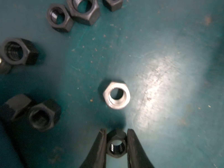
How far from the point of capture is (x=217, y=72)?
3.69 inches

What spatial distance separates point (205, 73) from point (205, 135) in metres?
0.07

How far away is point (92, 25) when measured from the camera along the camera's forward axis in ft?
0.28

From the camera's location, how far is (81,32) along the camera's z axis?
8.5 centimetres

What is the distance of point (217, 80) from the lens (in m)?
0.10

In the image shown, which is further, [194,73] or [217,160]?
[217,160]

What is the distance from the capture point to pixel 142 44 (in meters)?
0.09

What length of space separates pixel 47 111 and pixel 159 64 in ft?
0.37

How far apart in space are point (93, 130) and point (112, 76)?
5.8 cm

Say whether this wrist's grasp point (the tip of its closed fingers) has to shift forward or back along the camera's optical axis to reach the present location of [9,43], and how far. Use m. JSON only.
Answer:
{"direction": "back", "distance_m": 0.017}

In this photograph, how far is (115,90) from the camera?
9.5 cm

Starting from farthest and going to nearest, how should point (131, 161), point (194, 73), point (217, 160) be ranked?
point (217, 160), point (194, 73), point (131, 161)

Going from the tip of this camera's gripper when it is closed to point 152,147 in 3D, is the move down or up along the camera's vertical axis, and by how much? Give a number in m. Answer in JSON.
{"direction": "down", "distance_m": 0.021}

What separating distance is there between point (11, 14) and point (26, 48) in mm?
32

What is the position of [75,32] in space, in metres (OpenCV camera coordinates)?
(-0.033, -0.043, 0.085)

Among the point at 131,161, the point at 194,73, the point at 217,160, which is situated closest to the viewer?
the point at 131,161

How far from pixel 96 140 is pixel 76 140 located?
0.04 meters

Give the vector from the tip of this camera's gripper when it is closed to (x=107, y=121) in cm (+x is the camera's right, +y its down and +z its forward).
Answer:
(-1.0, -1.0, 0.5)

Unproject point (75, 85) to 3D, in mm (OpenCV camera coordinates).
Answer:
(-35, 1, 94)

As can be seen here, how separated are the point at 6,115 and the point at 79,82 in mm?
59

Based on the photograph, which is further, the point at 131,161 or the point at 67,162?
the point at 67,162

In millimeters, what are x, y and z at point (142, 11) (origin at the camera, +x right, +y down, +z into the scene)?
(27, -62, 82)

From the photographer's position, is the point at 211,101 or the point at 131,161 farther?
the point at 211,101

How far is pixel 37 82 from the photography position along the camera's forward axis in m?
0.09

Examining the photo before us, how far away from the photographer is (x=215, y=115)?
0.10 m

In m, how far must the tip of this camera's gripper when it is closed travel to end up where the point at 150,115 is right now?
0.04

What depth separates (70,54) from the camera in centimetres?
8.9
